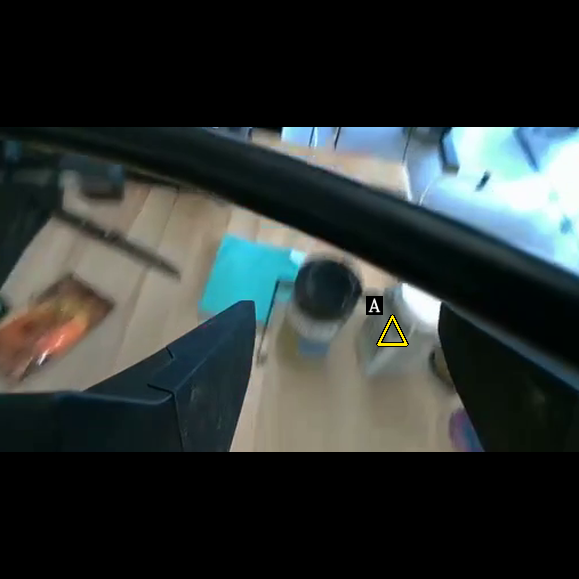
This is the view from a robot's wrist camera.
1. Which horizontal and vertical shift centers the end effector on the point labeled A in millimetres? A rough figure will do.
45mm right, 88mm down
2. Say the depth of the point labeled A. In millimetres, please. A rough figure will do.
262mm
